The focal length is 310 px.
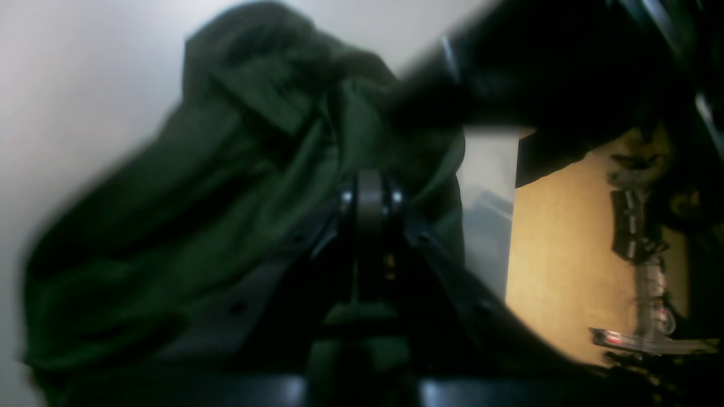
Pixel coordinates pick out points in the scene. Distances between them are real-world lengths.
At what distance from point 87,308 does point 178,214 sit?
0.053 meters

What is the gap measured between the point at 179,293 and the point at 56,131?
10.9 cm

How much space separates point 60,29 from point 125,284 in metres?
0.151

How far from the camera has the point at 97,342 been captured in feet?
0.429

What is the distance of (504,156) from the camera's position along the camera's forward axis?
0.888ft

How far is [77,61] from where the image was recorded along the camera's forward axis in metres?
0.167

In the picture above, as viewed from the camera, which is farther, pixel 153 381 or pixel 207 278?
pixel 207 278

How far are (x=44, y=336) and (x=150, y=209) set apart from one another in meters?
0.066

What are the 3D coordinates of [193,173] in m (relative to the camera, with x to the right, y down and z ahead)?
(-0.086, -0.016, 0.151)

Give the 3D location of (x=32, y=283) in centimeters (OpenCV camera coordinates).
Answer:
(-15.0, 3.4, 13.5)

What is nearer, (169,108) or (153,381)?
(153,381)

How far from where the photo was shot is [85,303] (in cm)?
13.2

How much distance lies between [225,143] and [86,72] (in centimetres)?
9.2

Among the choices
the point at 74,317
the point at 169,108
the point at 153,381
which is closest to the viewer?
the point at 153,381

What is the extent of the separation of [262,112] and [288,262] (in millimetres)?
123

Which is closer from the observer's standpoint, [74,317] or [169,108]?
[74,317]

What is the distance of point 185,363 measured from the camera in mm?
49

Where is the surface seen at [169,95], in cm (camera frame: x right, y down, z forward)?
(-11.7, -6.6, 18.0)

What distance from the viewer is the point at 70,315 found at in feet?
0.426

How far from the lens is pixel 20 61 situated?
0.158 metres

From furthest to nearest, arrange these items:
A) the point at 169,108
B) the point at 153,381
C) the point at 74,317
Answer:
the point at 169,108, the point at 74,317, the point at 153,381

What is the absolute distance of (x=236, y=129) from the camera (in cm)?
16.6

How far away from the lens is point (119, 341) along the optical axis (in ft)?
0.436
